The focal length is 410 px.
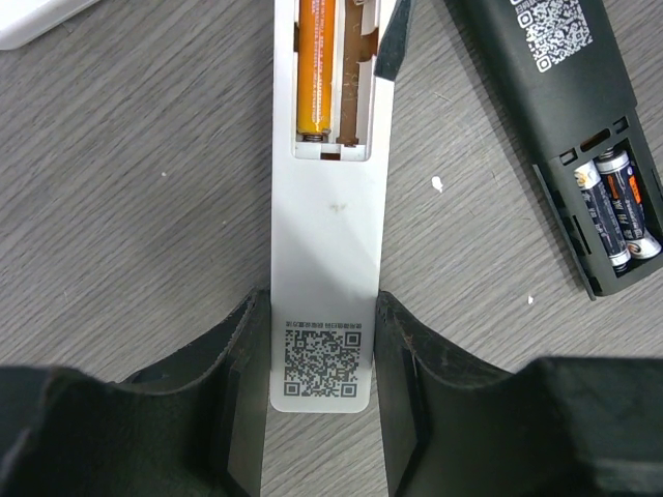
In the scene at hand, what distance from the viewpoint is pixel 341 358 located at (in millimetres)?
135

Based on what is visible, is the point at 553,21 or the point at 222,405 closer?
the point at 222,405

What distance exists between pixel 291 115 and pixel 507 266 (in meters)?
0.100

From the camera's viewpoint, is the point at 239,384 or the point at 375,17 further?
the point at 375,17

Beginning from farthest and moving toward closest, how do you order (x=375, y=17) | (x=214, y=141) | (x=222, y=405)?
(x=214, y=141), (x=375, y=17), (x=222, y=405)

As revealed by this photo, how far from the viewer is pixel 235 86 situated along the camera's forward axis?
0.134m

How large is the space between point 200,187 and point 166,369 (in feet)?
0.257

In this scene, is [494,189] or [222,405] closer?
[222,405]

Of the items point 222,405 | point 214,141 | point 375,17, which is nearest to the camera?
point 222,405

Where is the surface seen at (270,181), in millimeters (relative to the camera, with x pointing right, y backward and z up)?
(-22, -142, 24)

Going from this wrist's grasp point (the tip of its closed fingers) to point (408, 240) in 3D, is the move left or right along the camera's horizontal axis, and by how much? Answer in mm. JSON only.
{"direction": "right", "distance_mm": 32}

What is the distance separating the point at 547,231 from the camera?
15.6 cm

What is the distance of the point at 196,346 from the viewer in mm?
94

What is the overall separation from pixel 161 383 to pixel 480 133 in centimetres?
12.9

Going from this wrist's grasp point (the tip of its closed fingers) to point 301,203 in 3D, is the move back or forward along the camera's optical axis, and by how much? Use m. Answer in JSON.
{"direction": "back", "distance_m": 0.026}

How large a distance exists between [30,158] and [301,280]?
0.327 ft

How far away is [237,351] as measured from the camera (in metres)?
0.090

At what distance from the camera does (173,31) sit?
128 millimetres

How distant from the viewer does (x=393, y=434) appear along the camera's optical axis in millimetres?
96

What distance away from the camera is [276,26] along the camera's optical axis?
11.2 cm

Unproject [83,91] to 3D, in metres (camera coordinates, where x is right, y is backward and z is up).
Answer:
(-0.081, -0.130, 0.052)

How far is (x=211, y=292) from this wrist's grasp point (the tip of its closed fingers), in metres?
0.041

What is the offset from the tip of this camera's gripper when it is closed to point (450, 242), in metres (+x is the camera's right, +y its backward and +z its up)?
(0.048, -0.004, 0.021)

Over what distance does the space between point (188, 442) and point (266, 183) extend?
0.100 m

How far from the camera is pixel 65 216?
14.0 centimetres

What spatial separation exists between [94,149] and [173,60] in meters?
0.040

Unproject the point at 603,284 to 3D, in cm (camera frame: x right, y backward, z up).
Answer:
(10.1, -15.1, -1.3)
